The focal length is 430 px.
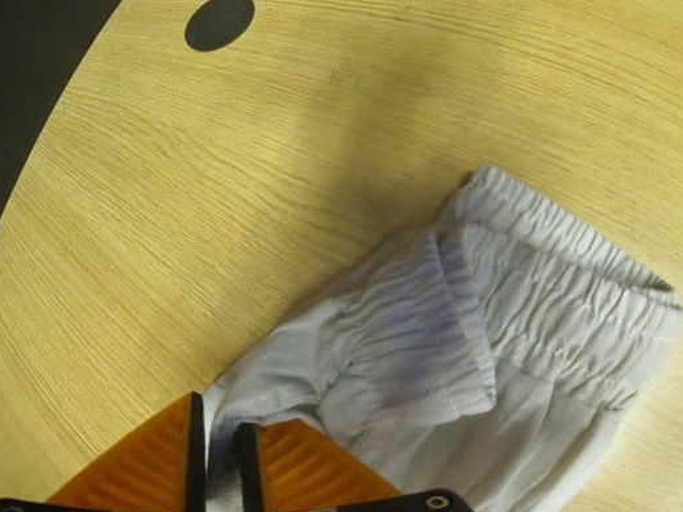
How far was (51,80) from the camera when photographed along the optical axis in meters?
0.269

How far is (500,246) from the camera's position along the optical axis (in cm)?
15.8

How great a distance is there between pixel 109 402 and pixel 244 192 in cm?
16.6

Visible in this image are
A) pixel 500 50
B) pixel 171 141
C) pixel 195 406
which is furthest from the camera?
pixel 171 141

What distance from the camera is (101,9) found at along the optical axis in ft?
0.886

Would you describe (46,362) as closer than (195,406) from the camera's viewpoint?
No

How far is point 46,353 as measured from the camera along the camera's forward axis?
24.2cm

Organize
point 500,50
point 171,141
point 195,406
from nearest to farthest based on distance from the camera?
point 195,406, point 500,50, point 171,141

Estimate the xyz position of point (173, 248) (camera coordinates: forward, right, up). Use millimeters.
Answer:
(219, -92, 4)

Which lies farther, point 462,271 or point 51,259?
point 51,259

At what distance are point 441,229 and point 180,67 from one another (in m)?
0.209

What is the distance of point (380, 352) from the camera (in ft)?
0.506

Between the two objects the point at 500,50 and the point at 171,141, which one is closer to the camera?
the point at 500,50

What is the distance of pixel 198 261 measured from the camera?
0.697 ft

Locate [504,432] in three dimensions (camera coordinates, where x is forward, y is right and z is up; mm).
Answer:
(143, 69, -76)

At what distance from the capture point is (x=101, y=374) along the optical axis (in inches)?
8.72

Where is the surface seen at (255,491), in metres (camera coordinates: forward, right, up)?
(0.087, -0.015, -0.065)

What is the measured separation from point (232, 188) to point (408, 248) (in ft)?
0.334

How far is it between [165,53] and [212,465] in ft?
0.954

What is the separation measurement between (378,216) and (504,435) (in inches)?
4.64

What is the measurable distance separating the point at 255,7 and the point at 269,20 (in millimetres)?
21

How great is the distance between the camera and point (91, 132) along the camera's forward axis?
26.3 cm

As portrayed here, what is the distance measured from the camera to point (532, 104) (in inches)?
6.67
